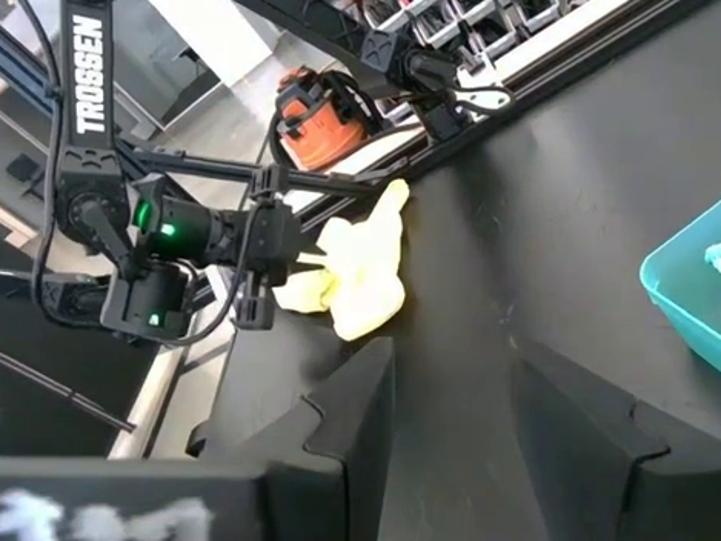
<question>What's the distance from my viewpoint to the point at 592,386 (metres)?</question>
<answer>about 0.076 metres</answer>
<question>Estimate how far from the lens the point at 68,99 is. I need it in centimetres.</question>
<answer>about 43.5 centimetres</answer>
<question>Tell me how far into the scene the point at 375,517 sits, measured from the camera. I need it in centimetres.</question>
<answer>about 8.1 centimetres</answer>
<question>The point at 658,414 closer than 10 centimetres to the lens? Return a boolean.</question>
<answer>true</answer>
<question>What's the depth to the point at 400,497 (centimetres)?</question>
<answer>about 35.8 centimetres</answer>
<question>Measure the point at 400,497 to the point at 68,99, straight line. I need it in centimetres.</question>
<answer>about 41.8 centimetres</answer>
